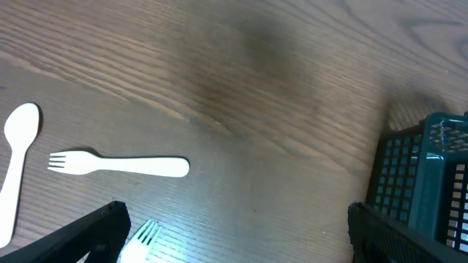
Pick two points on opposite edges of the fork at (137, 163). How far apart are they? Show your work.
Actual span ~ 16.0 cm
Endpoints: (50, 162), (189, 165)
Span in pixels = sqrt((189 - 50)**2 + (165 - 162)**2) = 139 px
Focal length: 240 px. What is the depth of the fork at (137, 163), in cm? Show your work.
Depth = focal length * actual span / span in pixels = 240 * 16.0 / 139 = 27.6 cm
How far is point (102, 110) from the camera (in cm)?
28.8
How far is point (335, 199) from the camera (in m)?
0.31
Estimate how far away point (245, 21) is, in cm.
32.9
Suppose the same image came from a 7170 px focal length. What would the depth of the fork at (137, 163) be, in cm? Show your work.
Depth = focal length * actual span / span in pixels = 7170 * 16.0 / 139 = 825.3 cm
